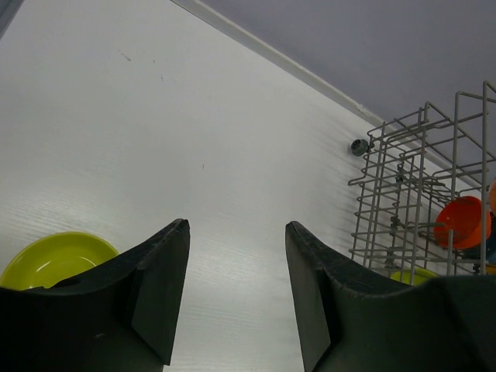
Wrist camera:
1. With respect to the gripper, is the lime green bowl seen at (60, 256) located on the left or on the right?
It's left for the lime green bowl seen at (60, 256).
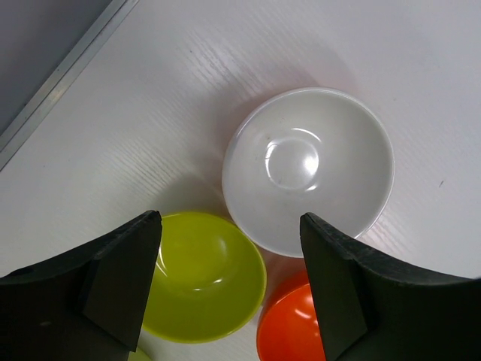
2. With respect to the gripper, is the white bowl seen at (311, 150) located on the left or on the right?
It's right for the white bowl seen at (311, 150).
